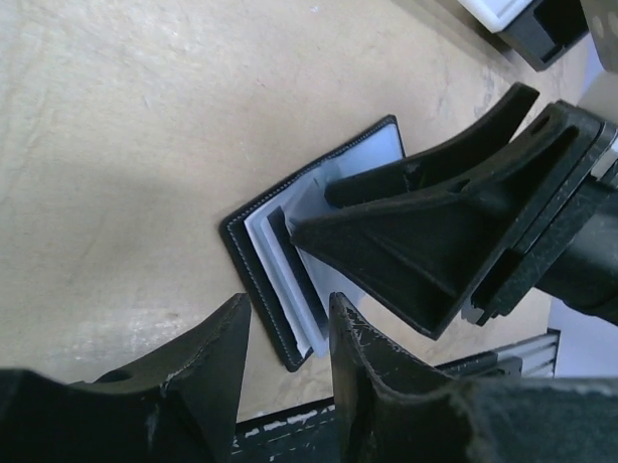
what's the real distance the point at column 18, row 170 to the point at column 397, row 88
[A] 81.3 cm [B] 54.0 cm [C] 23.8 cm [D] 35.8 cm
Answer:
C
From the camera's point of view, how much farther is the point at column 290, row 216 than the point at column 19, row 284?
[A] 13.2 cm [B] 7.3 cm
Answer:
B
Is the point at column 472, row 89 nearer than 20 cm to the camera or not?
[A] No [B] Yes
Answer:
A
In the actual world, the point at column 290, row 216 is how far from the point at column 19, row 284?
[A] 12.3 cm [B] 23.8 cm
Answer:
A
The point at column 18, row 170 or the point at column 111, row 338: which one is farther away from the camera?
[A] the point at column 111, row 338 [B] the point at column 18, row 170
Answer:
A
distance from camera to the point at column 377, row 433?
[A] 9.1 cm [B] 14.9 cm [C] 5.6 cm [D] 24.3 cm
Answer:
C
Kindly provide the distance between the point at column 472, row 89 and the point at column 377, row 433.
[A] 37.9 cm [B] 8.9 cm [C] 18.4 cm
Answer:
A
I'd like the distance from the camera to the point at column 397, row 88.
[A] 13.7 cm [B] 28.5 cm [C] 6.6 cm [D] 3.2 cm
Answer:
B
